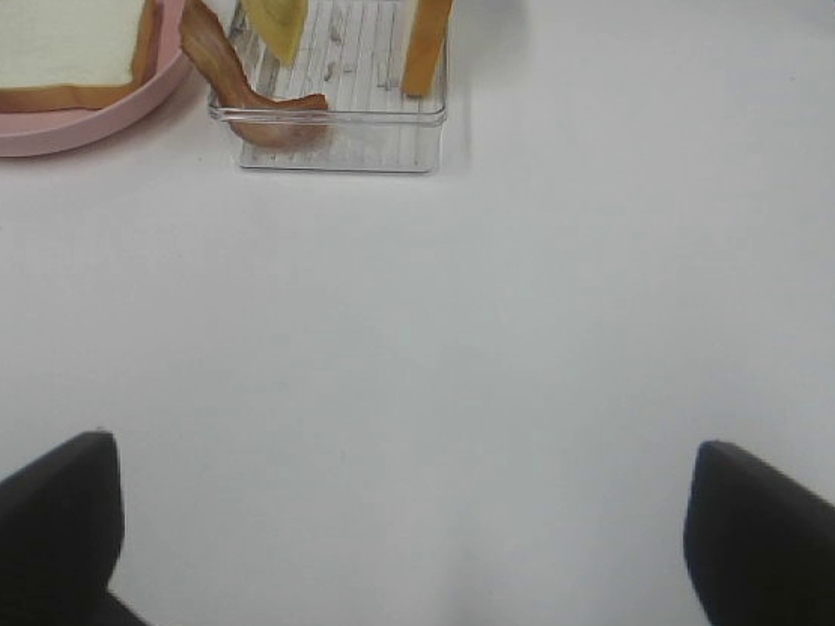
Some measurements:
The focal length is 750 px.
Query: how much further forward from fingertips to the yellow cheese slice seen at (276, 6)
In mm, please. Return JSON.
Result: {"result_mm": 434}
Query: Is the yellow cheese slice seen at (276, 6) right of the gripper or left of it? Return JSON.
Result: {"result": "left"}
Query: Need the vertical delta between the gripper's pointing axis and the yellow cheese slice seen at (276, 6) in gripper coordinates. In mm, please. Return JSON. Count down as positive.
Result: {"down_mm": -72}
